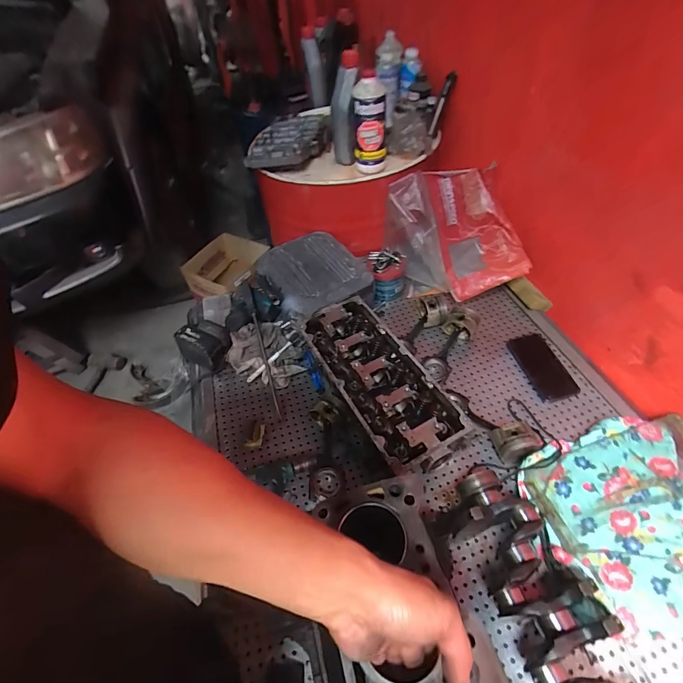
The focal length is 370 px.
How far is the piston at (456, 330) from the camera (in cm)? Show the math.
Opposite edges: (470, 308), (430, 376)
Physical size parallel to the image plane ~ 18.0 cm
Size in pixels = sqrt((470 - 430)**2 + (376 - 308)**2) = 79 px
Depth = focal length * physical size / size in pixels = 370 * 18.0 / 79 = 84.3 cm
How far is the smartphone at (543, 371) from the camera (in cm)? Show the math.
Opposite edges: (520, 336), (563, 399)
Physical size parallel to the image plane ~ 16.5 cm
Size in pixels = sqrt((563 - 520)**2 + (399 - 336)**2) = 76 px
Depth = focal length * physical size / size in pixels = 370 * 16.5 / 76 = 80.3 cm
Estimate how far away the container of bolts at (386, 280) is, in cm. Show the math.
Opposite edges: (385, 248), (385, 304)
Physical size parallel to the image plane ~ 14.7 cm
Size in pixels = 304 - 248 = 56 px
Depth = focal length * physical size / size in pixels = 370 * 14.7 / 56 = 97.1 cm
